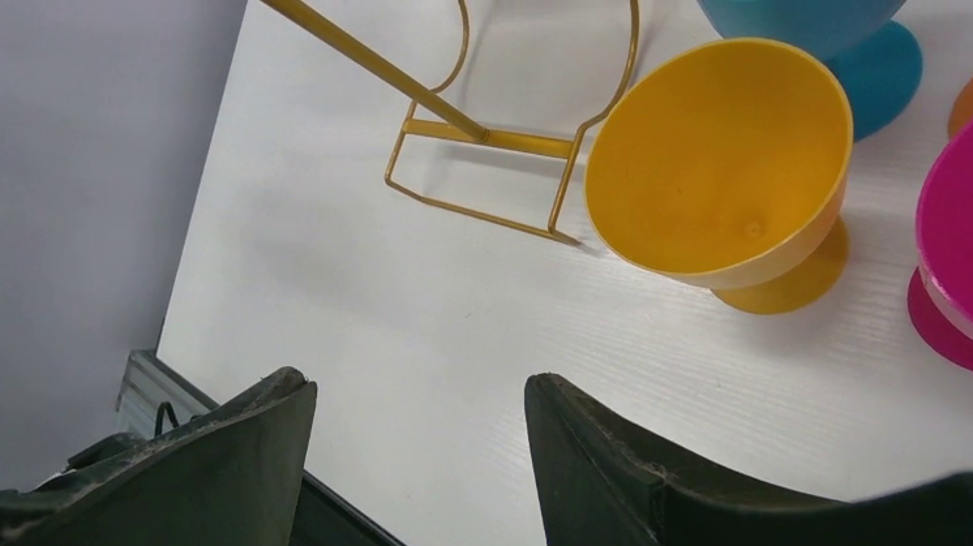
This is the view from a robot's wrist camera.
**Question:** What's nearer the fingertips, the pink cup at x=948, y=279 or the gold rack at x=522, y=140?
**Answer:** The pink cup

**Question:** how much distance between gripper fingers and the blue cup at x=844, y=31
**Answer:** 20.6 cm

